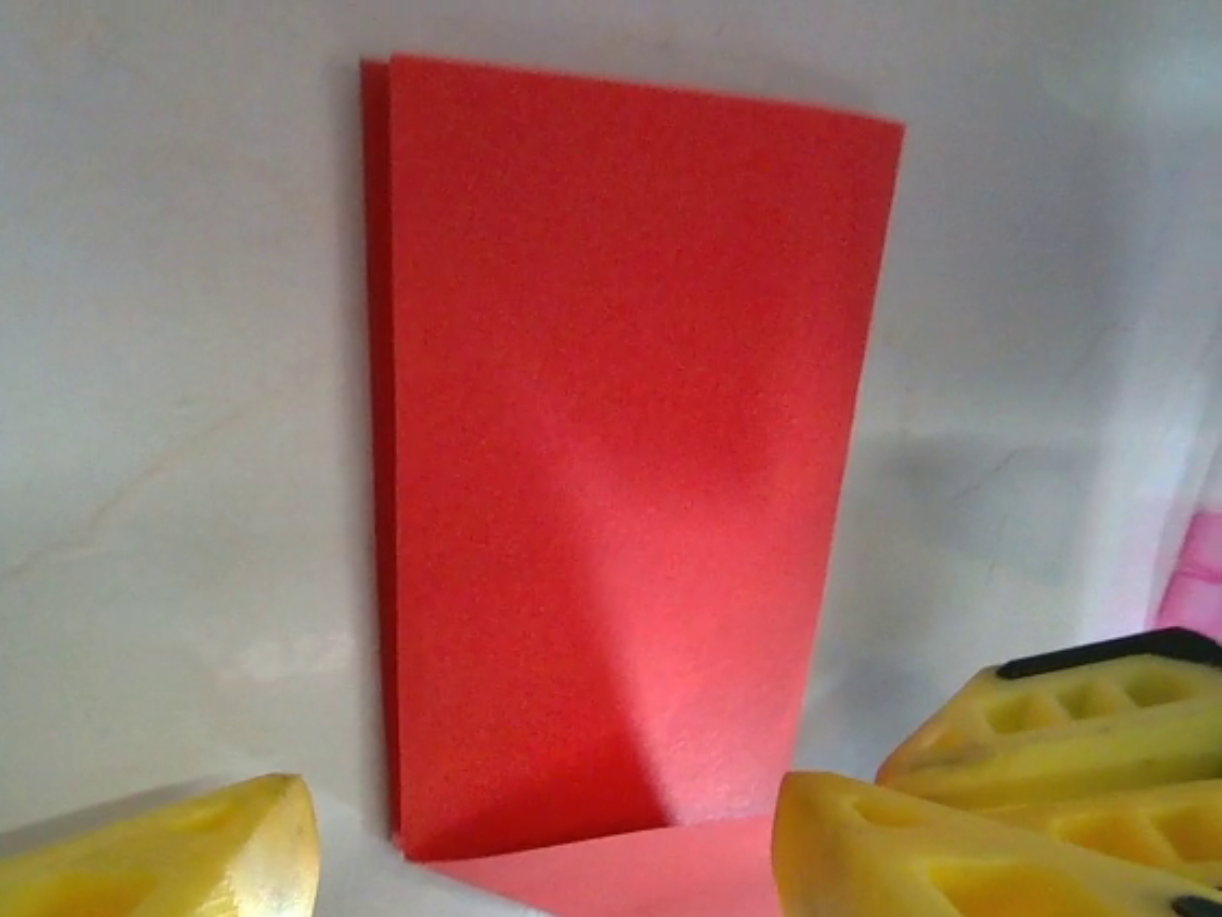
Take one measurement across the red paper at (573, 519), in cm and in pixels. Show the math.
True span ≈ 12.5 cm
Endpoints: (520, 899), (635, 88)
Span in pixels = √((635 − 520)² + (899 − 88)²) = 819 px
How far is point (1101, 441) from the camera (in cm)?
27.1
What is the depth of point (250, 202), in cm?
8.4
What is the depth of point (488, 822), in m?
0.13
